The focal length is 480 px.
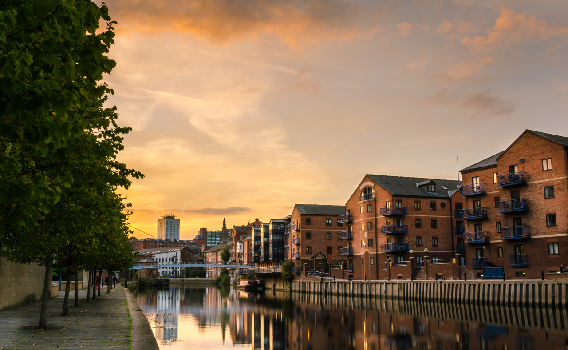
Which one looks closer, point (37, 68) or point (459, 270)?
point (37, 68)

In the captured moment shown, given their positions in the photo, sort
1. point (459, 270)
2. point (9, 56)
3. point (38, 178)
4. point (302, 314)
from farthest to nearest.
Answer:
1. point (459, 270)
2. point (302, 314)
3. point (38, 178)
4. point (9, 56)

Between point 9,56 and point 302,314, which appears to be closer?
point 9,56

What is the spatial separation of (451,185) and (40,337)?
2766 inches

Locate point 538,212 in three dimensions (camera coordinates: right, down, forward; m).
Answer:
(25.47, 3.80, 47.66)

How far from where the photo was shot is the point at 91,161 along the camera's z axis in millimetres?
11938

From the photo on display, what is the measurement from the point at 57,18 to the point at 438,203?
69694 mm

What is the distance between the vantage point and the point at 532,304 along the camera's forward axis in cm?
3938

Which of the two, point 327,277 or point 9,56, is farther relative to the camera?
point 327,277

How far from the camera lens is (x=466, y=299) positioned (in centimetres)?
4619

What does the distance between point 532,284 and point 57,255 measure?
36.3 metres

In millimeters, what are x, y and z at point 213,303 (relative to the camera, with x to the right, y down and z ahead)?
(-9033, 16498, 61156)

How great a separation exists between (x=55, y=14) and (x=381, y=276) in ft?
215

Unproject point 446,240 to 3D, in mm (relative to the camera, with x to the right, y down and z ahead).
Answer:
(24056, 9616, 70438)

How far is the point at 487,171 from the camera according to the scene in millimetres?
55750

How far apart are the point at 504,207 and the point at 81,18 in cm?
5073

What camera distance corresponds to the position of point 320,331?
31.8 meters

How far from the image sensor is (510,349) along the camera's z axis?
23078 mm

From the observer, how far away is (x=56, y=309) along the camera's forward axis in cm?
3008

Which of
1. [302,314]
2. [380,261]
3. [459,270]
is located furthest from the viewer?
[380,261]

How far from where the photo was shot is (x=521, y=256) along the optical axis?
48219 mm

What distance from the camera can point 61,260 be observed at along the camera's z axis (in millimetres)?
31328

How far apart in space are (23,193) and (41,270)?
34.3 metres
